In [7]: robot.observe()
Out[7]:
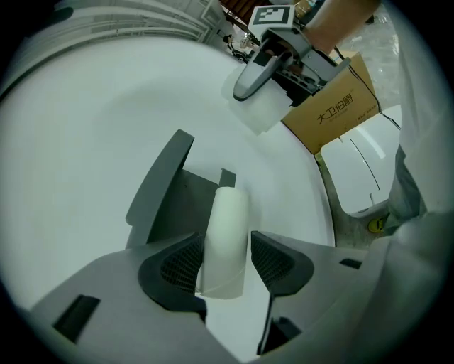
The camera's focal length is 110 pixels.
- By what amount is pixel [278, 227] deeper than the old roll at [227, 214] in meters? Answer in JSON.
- {"answer_m": 0.177}
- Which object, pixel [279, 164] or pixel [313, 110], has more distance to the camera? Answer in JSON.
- {"answer": "pixel [313, 110]"}
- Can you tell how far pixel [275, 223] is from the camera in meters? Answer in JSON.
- {"answer_m": 0.271}
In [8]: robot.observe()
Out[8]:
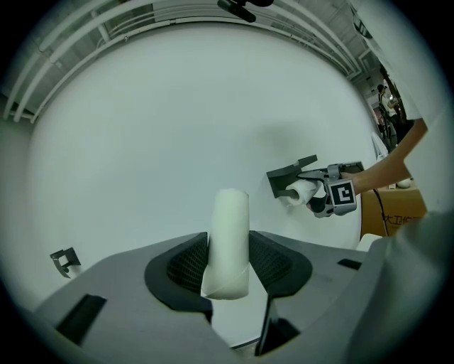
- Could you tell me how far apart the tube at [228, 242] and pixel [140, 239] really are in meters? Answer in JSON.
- {"answer_m": 0.371}
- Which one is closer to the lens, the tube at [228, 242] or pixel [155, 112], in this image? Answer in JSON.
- {"answer": "tube at [228, 242]"}
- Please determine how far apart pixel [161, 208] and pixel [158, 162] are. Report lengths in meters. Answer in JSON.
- {"answer_m": 0.143}
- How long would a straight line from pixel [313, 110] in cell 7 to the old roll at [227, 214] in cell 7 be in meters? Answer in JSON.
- {"answer_m": 1.012}
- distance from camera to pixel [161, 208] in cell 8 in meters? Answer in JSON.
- {"answer_m": 0.295}
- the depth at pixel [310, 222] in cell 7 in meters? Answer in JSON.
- {"answer_m": 0.402}
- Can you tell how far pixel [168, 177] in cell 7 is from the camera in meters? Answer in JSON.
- {"answer_m": 0.080}
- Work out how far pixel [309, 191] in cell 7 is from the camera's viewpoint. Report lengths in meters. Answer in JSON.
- {"answer_m": 0.513}
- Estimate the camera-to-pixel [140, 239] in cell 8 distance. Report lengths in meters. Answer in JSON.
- {"answer_m": 0.273}
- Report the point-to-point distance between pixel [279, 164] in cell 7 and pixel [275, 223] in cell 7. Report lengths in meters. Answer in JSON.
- {"answer_m": 0.249}
